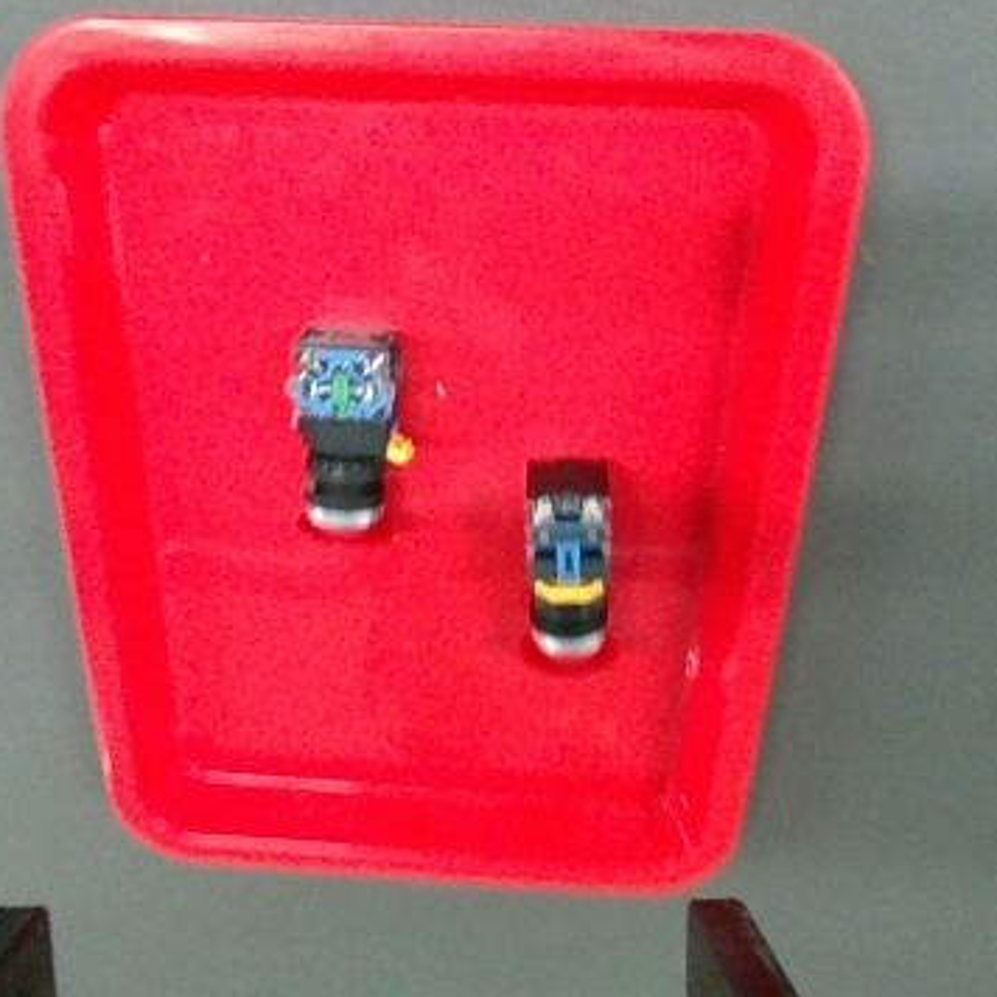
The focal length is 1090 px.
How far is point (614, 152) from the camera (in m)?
0.35
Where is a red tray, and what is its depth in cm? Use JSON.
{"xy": [597, 222], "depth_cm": 36.0}
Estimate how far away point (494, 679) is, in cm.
44.8
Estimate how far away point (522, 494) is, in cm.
40.8
